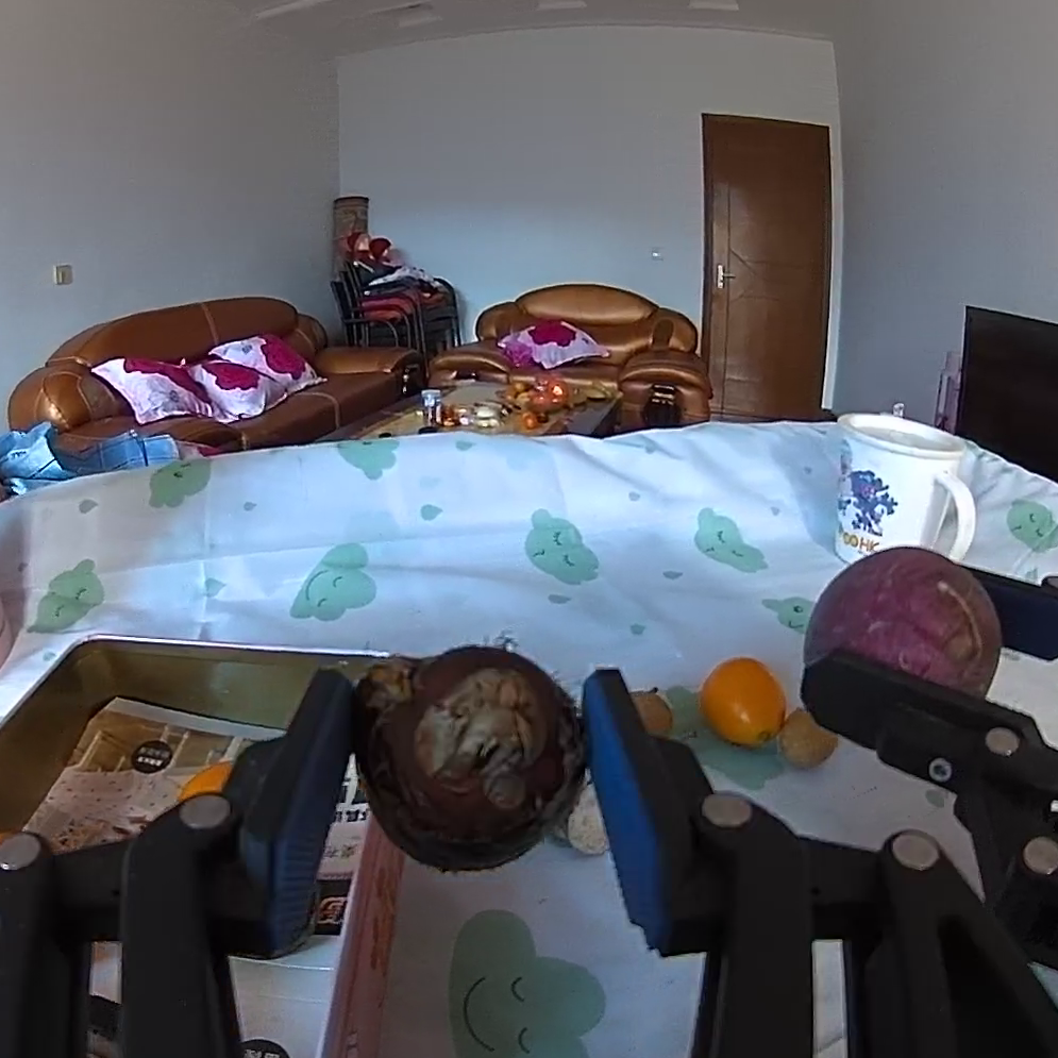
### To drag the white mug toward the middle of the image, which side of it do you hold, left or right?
Left.

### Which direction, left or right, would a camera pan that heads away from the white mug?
Left.

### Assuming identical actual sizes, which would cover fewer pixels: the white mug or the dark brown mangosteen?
The white mug.

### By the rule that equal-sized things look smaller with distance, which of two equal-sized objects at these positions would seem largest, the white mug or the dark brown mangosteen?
The dark brown mangosteen.

